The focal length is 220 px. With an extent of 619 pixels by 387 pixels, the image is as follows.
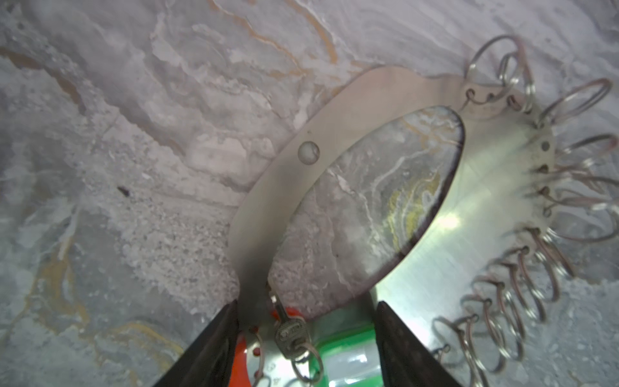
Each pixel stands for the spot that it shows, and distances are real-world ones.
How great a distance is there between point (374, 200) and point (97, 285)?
124mm

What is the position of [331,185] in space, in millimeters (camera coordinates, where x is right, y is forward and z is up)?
(11, 96, 2)

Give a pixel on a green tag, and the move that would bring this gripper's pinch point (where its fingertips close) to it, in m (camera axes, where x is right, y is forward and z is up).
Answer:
(348, 354), offset (0.019, 0.001, -0.017)

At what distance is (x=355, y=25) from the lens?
9.1 centimetres

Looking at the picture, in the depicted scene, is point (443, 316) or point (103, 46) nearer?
point (103, 46)

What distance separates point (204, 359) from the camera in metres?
0.066

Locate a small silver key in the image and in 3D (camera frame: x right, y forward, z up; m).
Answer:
(290,334), at (-0.007, 0.095, -0.059)

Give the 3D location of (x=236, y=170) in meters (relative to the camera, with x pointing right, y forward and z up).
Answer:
(-0.030, 0.092, 0.008)

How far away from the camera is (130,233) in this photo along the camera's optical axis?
0.091m

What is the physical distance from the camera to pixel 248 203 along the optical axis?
9.4cm

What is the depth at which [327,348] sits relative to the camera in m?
0.095

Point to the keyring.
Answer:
(468, 201)

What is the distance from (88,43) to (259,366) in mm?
143

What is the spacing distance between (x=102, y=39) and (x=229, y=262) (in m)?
0.097

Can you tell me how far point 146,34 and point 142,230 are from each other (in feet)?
0.242

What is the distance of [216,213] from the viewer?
0.093 meters

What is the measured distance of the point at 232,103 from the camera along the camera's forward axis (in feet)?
0.295

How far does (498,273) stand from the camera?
105 mm
